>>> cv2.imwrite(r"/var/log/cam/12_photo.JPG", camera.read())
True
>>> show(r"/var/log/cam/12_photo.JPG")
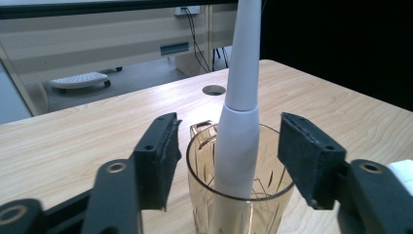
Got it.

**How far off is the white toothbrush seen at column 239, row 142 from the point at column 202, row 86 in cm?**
34.6

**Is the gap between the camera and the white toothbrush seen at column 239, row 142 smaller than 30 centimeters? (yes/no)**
yes

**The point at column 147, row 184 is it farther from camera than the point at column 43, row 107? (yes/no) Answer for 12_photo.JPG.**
no

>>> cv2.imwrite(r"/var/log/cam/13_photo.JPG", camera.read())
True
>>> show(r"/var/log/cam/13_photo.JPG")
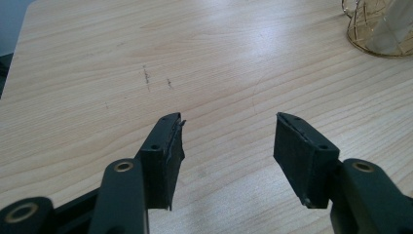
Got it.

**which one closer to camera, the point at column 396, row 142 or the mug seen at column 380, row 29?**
point at column 396, row 142

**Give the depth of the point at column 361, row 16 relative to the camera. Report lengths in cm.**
20.7

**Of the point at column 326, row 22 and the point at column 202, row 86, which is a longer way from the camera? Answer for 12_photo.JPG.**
point at column 326, row 22

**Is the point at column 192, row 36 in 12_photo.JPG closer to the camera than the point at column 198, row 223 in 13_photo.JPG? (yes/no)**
no

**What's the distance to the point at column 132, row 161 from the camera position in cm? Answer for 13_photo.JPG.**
7.2

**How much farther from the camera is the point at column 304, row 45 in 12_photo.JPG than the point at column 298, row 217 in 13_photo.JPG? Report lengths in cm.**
106.2

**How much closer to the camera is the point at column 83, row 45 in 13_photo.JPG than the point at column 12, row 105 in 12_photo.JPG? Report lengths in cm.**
80.8

